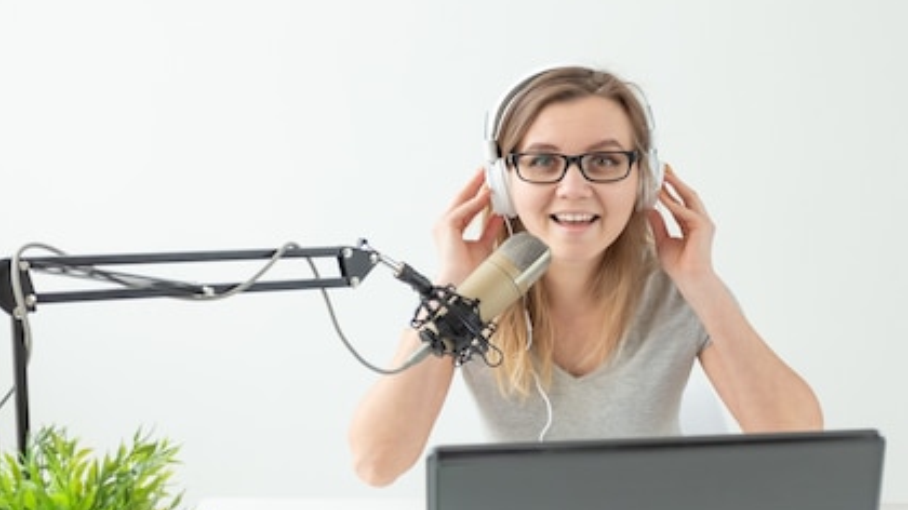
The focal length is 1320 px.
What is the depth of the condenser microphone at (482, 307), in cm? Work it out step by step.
Opposite edges: (404, 367), (548, 248)
True span parallel to the image plane: about 17.7 cm
Apparent span = sqrt((548 - 404)^2 + (367 - 248)^2) = 187 px
Depth = focal length * true span / apparent span = 1320 * 17.7 / 187 = 124.9 cm
